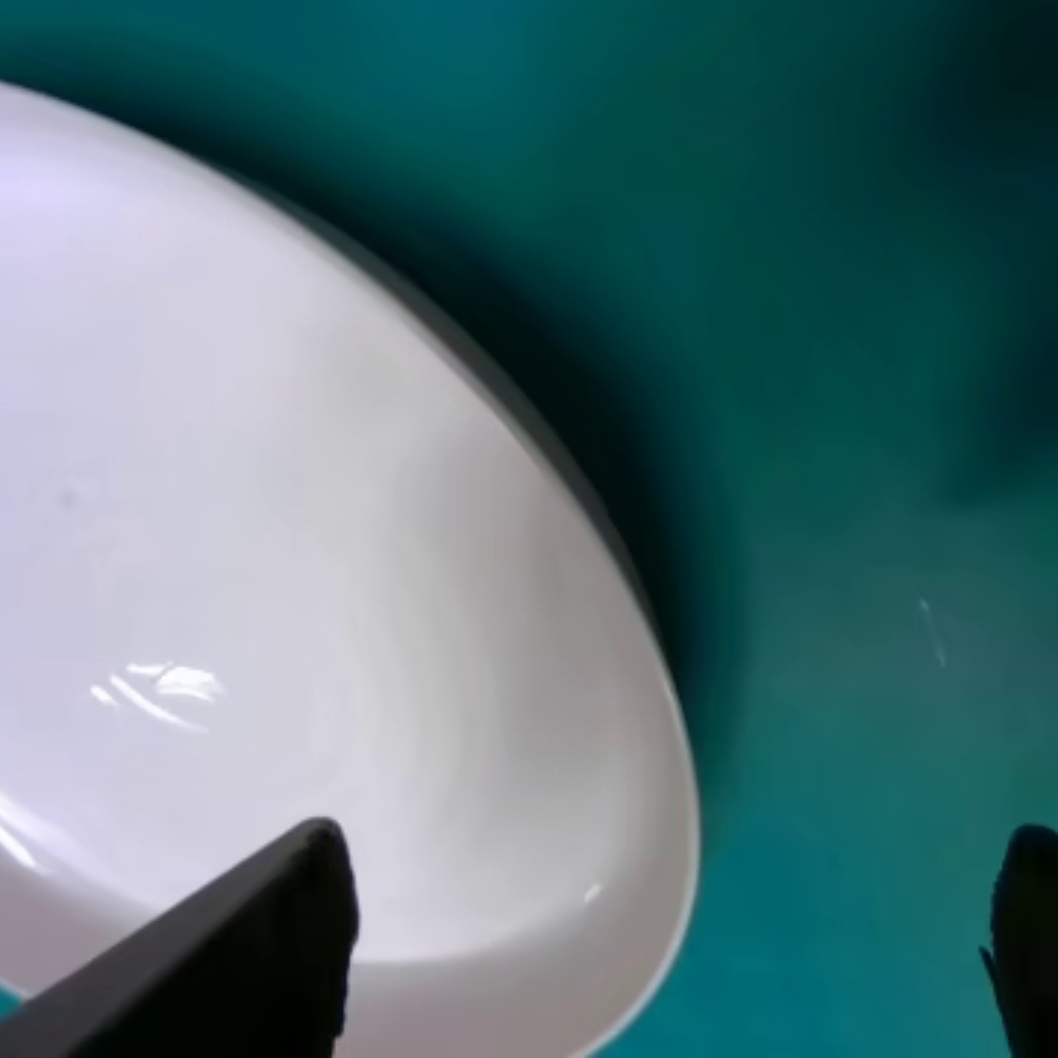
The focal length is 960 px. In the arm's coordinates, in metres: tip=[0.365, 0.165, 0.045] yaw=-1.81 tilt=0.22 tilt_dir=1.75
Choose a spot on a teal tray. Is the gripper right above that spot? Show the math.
Teal tray: pixel (1035, 318)
Where the gripper would land: (741, 604)
Error right in the image ~ 0.032 m
Error up in the image ~ 0.045 m
Image right, in the arm's axes = (cos(yaw), sin(yaw)) = (cos(-1.81), sin(-1.81)) = (-0.237, -0.972)
Image up, in the arm's axes = (-sin(yaw), cos(yaw)) = (0.972, -0.237)
Move = error right * image right + error up * image up = 0.032 * (-0.237, -0.972) + 0.045 * (0.972, -0.237) = (0.036, -0.042) m
New position = tip + move = (0.365, 0.165) + (0.036, -0.042) = (0.401, 0.123) m
Length of the move = sqrt(0.036**2 + (-0.042)**2) = 0.055 m
Lined up (within 0.02 m)? 0.055 >= 0.02, so no
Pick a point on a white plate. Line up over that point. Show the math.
White plate: pixel (186, 592)
Where the gripper would land: (741, 604)
Error right in the image ~ -0.085 m
Error up in the image ~ -0.004 m
Image right, in the arm's axes = (cos(yaw), sin(yaw)) = (cos(-1.81), sin(-1.81)) = (-0.237, -0.972)
Image up, in the arm's axes = (-sin(yaw), cos(yaw)) = (0.972, -0.237)
Move = error right * image right + error up * image up = -0.085 * (-0.237, -0.972) + (-0.004) * (0.972, -0.237) = (0.016, 0.084) m
New position = tip + move = (0.365, 0.165) + (0.016, 0.084) = (0.381, 0.249) m
Length of the move = sqrt(0.016**2 + 0.084**2) = 0.086 m
Already lined up (within 0.02 m)? 0.086 >= 0.02, so no
